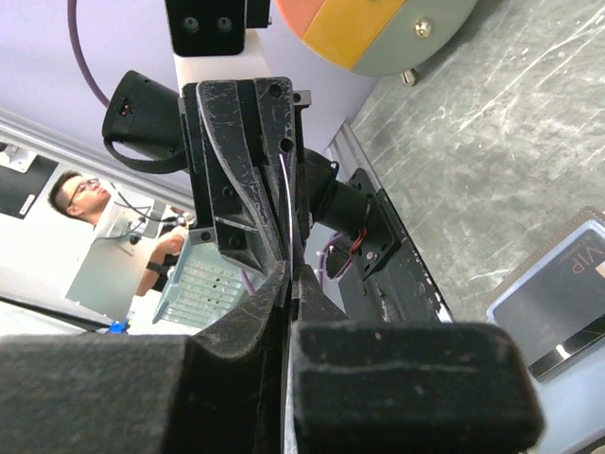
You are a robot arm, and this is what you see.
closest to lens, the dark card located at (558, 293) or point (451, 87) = dark card located at (558, 293)
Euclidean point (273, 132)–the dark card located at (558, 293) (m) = 0.202
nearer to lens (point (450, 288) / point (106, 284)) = point (450, 288)
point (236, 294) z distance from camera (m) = 0.926
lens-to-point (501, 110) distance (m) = 0.362
